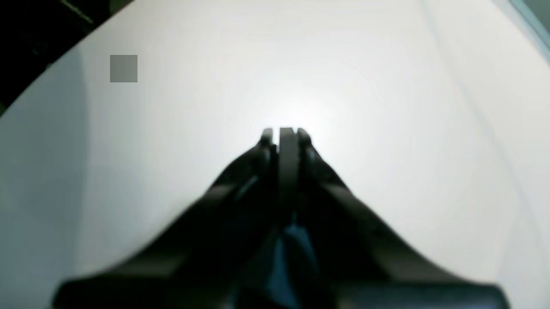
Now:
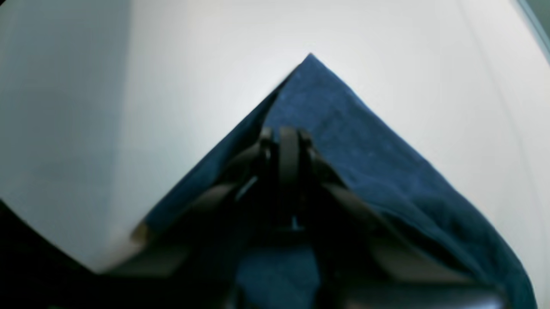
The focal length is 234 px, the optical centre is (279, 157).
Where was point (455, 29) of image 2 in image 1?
[434, 81]
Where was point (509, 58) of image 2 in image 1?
[505, 98]
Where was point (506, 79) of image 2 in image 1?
[502, 124]
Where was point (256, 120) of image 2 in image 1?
hidden
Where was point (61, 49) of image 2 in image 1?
[31, 195]
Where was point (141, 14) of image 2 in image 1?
[100, 146]
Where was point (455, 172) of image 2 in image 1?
[437, 249]
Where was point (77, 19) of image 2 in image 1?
[45, 164]
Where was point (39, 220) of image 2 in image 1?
out of view
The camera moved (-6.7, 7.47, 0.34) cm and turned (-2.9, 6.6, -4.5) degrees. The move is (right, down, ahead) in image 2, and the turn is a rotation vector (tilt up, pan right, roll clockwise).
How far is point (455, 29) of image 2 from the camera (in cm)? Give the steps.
Match in image 1: (434, 81)
Lens distortion: small
Corrected for the turn = (434, 81) rotated by (2.9, -6.6, 4.5) degrees = (405, 84)
Disparity in y = 84 - 29 = 55 px
Pixels from centre = 84 - 157 = -73 px
Depth = (focal length * move down - pixels from centre * move ahead) / disparity = (234 * 7.47 - (-73) * 0.34) / 55 = (1747.98 - (-24.82)) / 55 = 1772.8 / 55 = 32.2 cm
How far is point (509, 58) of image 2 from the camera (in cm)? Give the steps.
Match in image 1: (505, 98)
Lens distortion: small
Corrected for the turn = (505, 98) rotated by (2.9, -6.6, 4.5) degrees = (464, 107)
Disparity in y = 107 - 58 = 49 px
Pixels from centre = 107 - 157 = -50 px
Depth = (focal length * move down - pixels from centre * move ahead) / disparity = (234 * 7.47 - (-50) * 0.34) / 49 = (1747.98 - (-17)) / 49 = 1764.98 / 49 = 36.0 cm
